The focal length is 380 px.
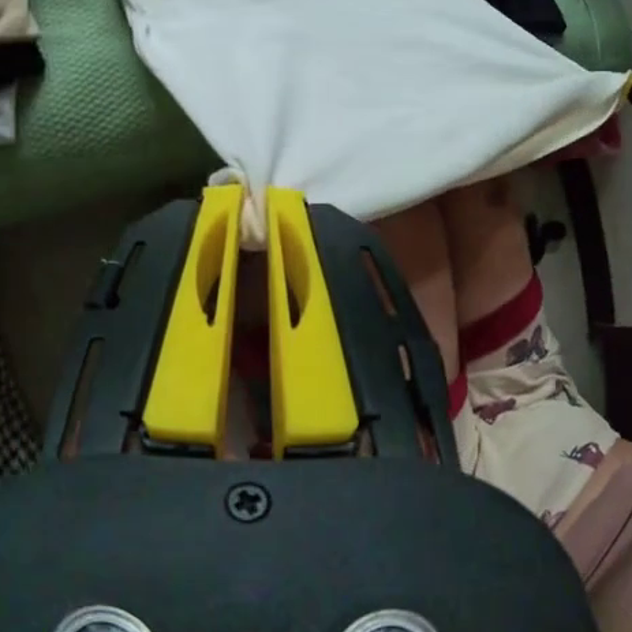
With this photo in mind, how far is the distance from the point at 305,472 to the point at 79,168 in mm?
340

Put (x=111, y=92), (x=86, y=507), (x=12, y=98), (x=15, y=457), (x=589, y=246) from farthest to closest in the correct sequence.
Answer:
(x=589, y=246) → (x=15, y=457) → (x=111, y=92) → (x=12, y=98) → (x=86, y=507)

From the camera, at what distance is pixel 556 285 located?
1332 millimetres

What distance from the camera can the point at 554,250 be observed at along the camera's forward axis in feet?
4.25

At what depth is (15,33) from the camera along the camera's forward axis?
17.7 cm

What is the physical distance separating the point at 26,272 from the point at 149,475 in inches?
29.83

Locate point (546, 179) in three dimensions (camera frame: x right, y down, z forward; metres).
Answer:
(0.890, -0.452, 1.259)

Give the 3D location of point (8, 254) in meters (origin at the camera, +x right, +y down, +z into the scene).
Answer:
(-0.582, -0.084, 0.576)

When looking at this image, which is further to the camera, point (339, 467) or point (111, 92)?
point (111, 92)

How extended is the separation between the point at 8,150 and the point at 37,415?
2.051 feet

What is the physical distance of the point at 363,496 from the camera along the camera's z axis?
0.06 meters

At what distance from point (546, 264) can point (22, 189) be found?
1509 mm

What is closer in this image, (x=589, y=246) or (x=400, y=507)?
(x=400, y=507)

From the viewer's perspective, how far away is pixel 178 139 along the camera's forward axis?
313 mm

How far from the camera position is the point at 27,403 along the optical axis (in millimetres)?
640

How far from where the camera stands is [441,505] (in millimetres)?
60

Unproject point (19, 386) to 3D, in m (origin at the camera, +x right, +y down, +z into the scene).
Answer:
(-0.574, 0.180, 0.627)

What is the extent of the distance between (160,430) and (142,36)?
0.34 m

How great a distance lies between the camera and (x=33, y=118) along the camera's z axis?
9.20 inches

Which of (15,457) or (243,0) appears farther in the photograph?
(15,457)

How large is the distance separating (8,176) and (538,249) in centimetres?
142.5

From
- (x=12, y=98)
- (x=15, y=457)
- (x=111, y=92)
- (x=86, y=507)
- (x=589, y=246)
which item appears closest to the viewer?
(x=86, y=507)

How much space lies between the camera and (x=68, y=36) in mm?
227
